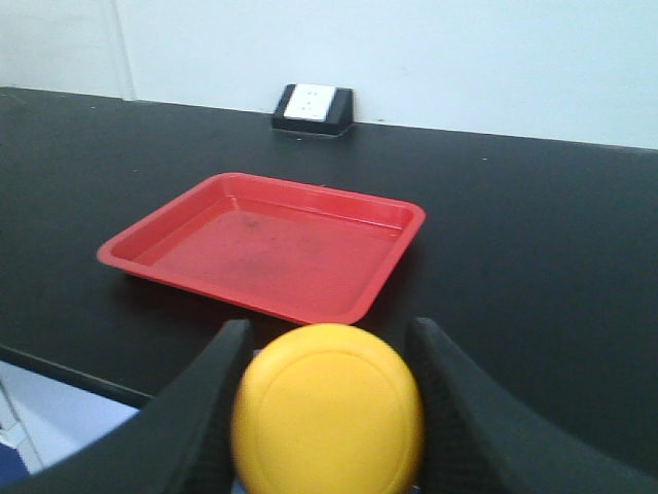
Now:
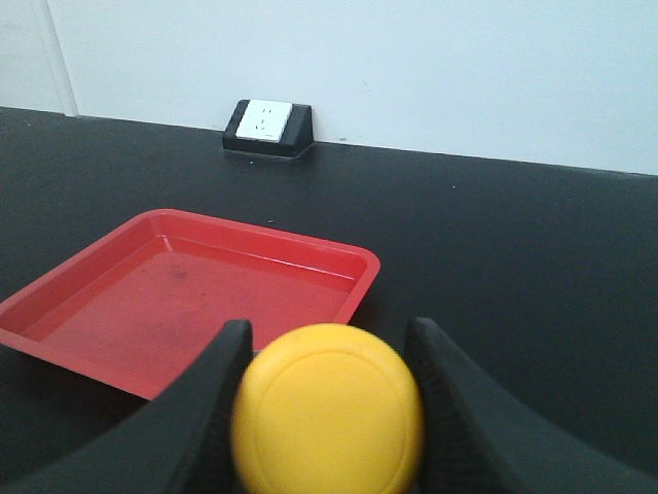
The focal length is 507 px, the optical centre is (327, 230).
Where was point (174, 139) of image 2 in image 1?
[226, 120]
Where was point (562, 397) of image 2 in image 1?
[581, 314]
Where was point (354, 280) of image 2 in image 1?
[400, 229]
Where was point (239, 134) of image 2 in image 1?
[287, 114]
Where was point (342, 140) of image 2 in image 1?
[380, 121]
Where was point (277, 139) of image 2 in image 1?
[322, 119]
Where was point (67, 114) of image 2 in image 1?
[125, 99]
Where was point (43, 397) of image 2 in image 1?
[155, 308]
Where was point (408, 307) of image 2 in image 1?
[449, 250]
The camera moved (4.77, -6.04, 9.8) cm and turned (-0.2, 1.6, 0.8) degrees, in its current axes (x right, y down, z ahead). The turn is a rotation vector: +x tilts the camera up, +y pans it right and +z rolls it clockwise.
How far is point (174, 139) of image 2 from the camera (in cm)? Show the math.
In image 1: (226, 120)
Lens distortion: small
Without the rotation = (226, 120) rotated by (0.2, -1.6, -0.8) degrees = (210, 119)
Shift in x = 210 - 174 = 36 px
Pixels from centre = 210 - 327 = -117 px
Depth = (focal length × move right - pixels from centre × move ahead) / shift = (507 × 4.77 - (-117) × 9.8) / 36 = (2418.39 - (-1146.6)) / 36 = 3564.99 / 36 = 99.0 cm
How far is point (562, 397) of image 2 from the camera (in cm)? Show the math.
In image 1: (581, 314)
Lens distortion: small
Without the rotation = (581, 314) rotated by (0.2, -1.6, -0.8) degrees = (565, 308)
Shift in y = 308 - 397 = -89 px
Pixels from centre = 308 - 230 = 78 px
Depth = (focal length × move down - pixels from centre × move ahead) / shift = (507 × (-6.04) - 78 × 9.8) / (-89) = (-3062.28 - 764.4) / (-89) = -3826.68 / (-89) = 43.0 cm
